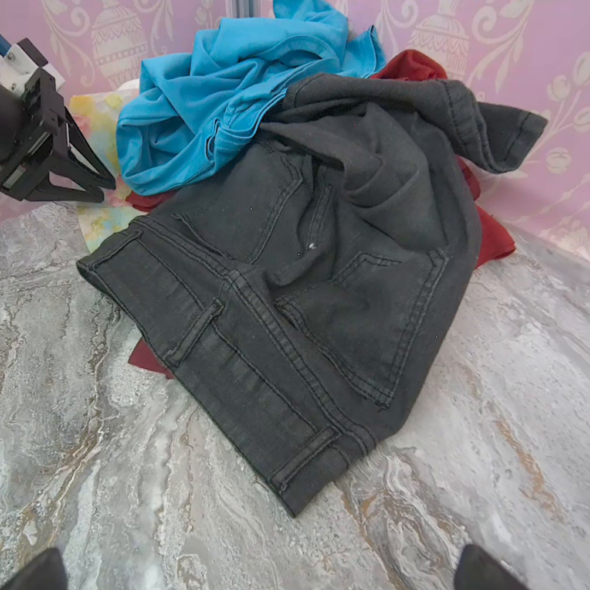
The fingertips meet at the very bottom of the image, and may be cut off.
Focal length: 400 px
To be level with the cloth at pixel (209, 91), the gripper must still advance forty-three centimetres.
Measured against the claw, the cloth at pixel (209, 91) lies left.
